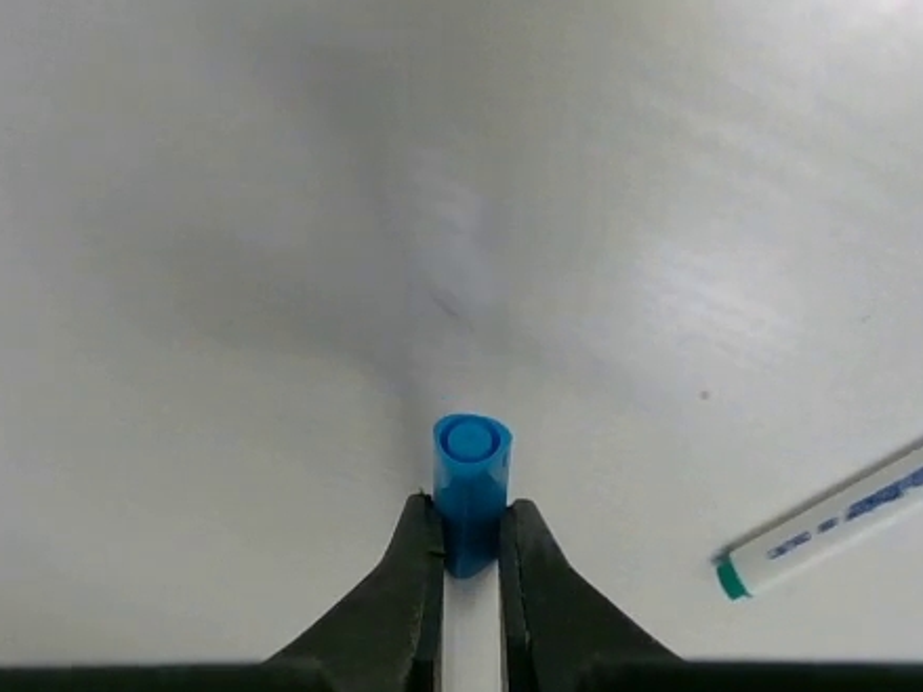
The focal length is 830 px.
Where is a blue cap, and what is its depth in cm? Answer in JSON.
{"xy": [472, 444], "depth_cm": 12.1}
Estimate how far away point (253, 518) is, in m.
0.237
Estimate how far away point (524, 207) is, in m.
0.171
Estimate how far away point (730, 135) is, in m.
0.158
